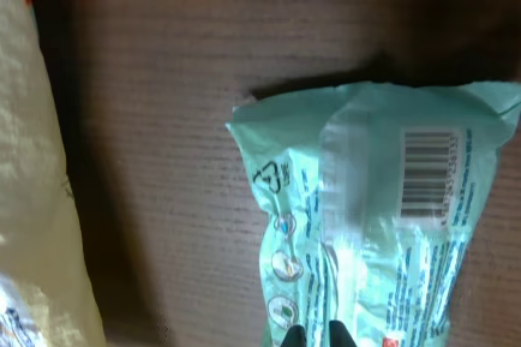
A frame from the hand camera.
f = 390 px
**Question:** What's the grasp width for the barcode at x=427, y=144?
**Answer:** 13 millimeters

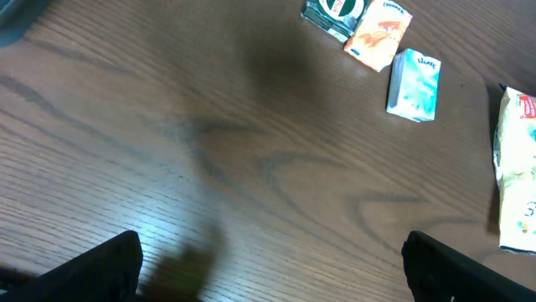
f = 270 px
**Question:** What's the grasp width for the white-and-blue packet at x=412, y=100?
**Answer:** 54 millimeters

